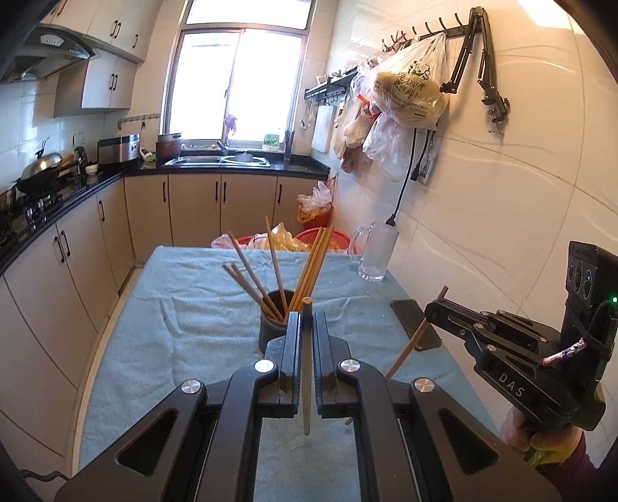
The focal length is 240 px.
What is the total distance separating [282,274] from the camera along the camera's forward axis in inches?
23.79

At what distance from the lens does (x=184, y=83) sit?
1.439 metres

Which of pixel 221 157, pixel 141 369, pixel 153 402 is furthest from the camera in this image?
pixel 221 157

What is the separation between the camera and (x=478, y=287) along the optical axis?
0.491m

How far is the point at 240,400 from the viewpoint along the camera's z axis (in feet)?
0.202

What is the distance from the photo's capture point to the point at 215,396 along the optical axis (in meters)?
0.066

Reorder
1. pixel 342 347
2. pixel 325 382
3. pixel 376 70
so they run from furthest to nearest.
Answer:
pixel 376 70 → pixel 342 347 → pixel 325 382

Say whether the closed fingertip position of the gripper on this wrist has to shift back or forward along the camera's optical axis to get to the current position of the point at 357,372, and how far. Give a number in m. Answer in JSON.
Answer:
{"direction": "back", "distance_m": 0.056}

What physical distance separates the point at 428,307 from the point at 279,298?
260 millimetres

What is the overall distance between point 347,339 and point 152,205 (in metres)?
1.530

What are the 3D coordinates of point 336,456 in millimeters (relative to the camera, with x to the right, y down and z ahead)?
(41, 276, 242)

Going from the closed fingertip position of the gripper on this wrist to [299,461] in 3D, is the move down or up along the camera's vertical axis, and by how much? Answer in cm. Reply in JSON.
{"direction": "down", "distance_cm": 23.8}

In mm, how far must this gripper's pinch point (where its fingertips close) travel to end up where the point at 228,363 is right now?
296

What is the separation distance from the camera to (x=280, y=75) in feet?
5.274

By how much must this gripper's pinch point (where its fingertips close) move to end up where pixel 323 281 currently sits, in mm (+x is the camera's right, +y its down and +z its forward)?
(41, 28, 478)

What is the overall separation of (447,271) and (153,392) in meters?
0.746

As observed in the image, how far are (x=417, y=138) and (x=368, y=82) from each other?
25.9 centimetres

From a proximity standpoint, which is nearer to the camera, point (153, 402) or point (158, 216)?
point (153, 402)

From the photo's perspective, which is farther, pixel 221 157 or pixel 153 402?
pixel 221 157

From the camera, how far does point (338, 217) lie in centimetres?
137.7

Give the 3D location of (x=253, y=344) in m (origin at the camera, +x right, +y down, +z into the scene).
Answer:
(-0.097, 0.157, 0.402)

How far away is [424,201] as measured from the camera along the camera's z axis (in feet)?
2.279

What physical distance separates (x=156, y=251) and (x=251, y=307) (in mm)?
349

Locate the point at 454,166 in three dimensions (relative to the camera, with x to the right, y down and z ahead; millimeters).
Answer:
(426, -262, 554)

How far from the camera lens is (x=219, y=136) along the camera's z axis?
70.61 inches

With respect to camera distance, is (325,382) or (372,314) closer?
(325,382)
